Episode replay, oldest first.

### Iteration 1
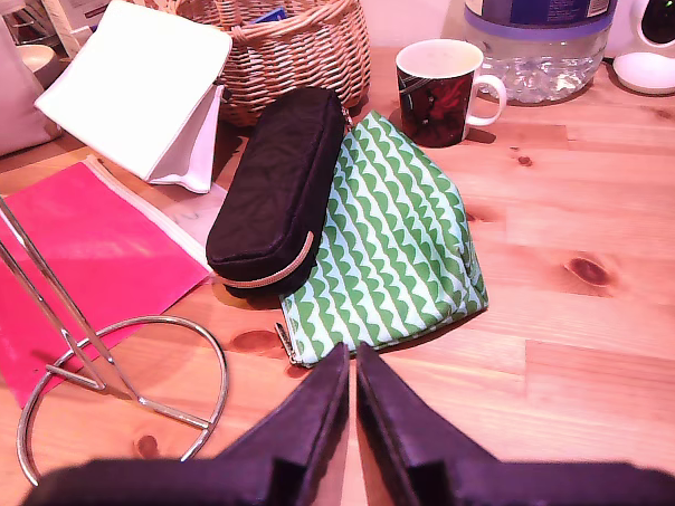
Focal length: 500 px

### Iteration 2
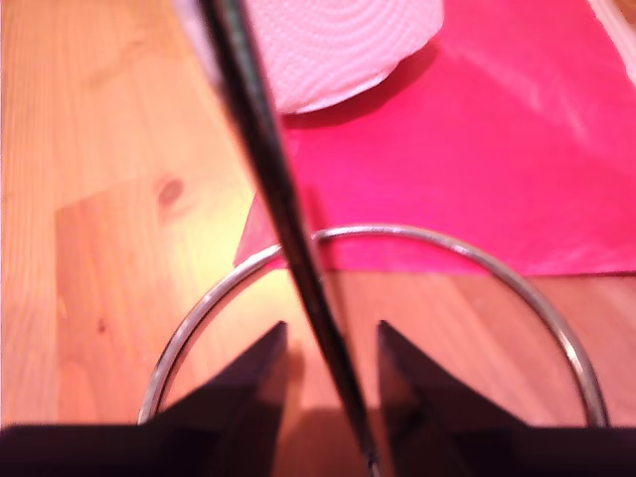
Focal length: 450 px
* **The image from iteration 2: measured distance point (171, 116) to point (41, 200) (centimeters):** 8
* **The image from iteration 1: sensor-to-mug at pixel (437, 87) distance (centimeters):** 46
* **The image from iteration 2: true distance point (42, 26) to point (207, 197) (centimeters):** 28
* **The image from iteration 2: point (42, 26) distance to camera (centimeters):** 37
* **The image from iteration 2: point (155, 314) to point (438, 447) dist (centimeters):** 12
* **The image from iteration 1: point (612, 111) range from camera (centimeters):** 53
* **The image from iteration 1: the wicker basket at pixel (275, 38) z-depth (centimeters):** 48
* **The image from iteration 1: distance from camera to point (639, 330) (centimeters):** 34
